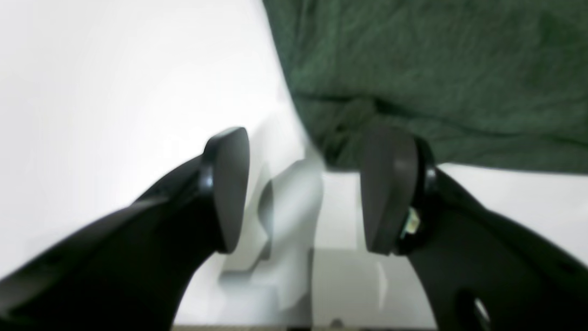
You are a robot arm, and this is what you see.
The spot at (466, 14) farther than the spot at (188, 309) by? Reply in plain English.
Answer:
The spot at (466, 14) is farther by 0.9 in.
Estimate depth: the spot at (338, 76). Reply in plain English.
Answer:
Around 6.1 in.
what depth is the spot at (420, 21) at
Reply in plain English.
Answer:
The depth is 6.4 in.
Depth estimate for the spot at (360, 303), please. Reply in plain English.
Answer:
That's 6.2 in.
So how far away from us is the spot at (311, 311) in this picture? Reply in plain English.
Answer:
The depth is 6.1 in.
What's the distance from my viewpoint to the spot at (287, 104)? Reply in plain English.
Answer:
The spot at (287, 104) sits about 6.0 in away.
